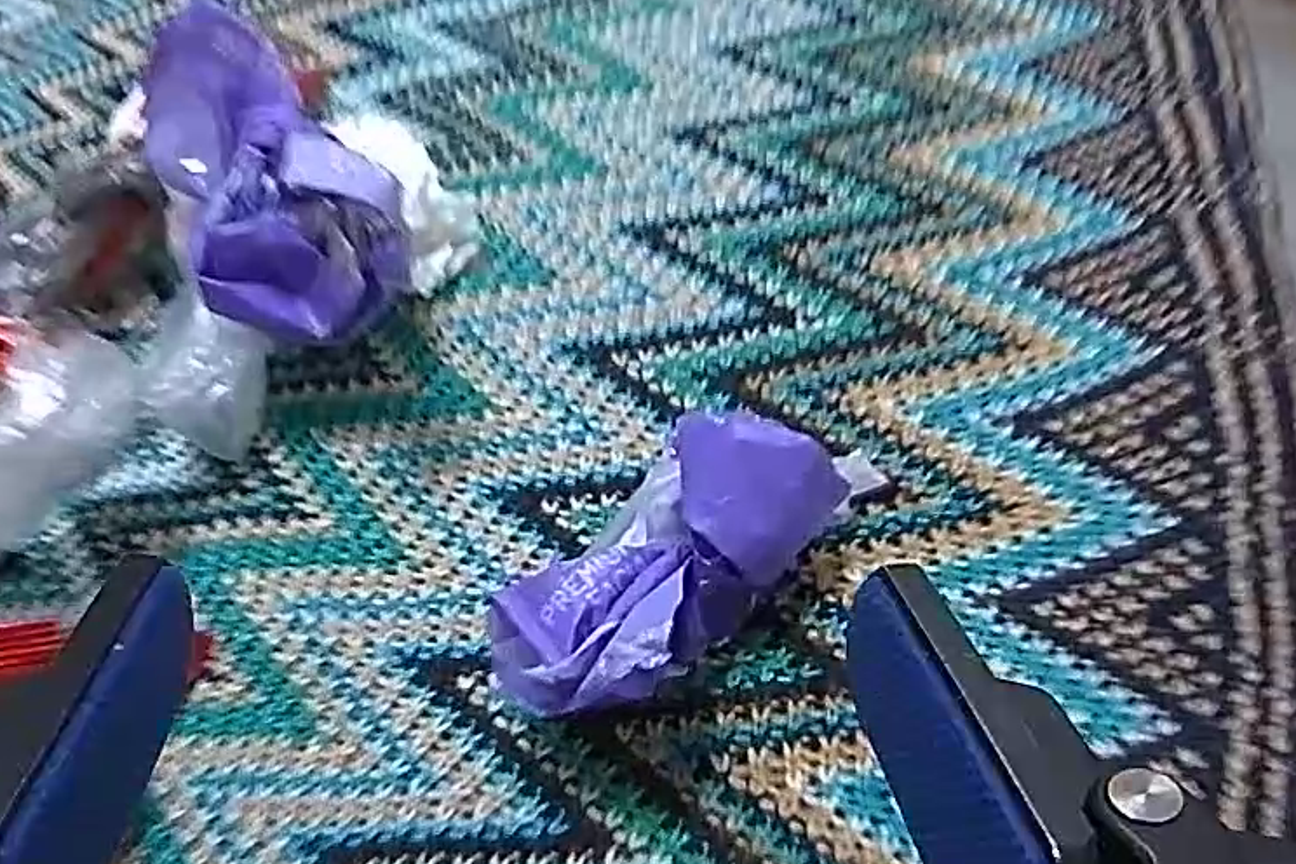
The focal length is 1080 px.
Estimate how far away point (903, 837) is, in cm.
15.5
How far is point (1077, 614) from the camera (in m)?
0.17
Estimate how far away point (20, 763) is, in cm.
7.4
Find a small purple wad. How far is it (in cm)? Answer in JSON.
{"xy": [737, 490], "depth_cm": 18.2}
